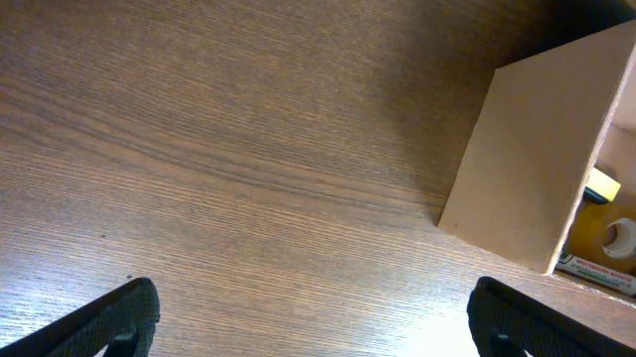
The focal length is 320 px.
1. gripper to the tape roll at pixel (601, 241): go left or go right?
right
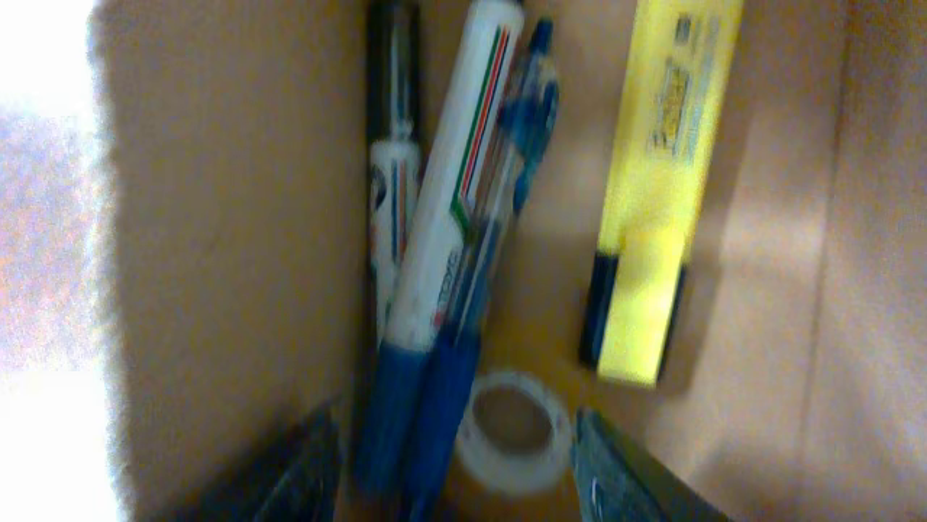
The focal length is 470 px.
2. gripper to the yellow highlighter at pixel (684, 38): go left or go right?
right
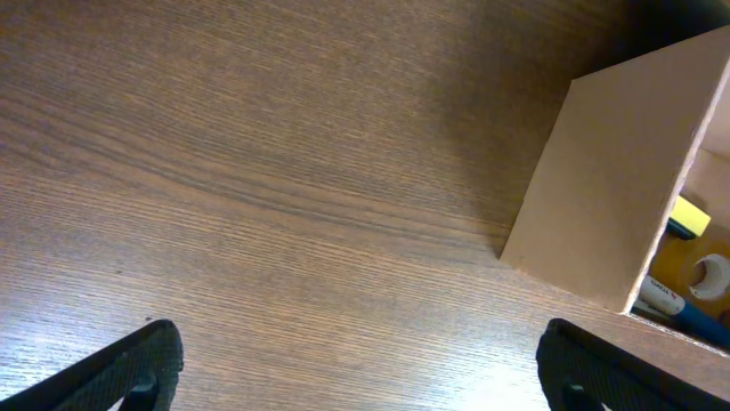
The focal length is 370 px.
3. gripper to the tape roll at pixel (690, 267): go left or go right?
right
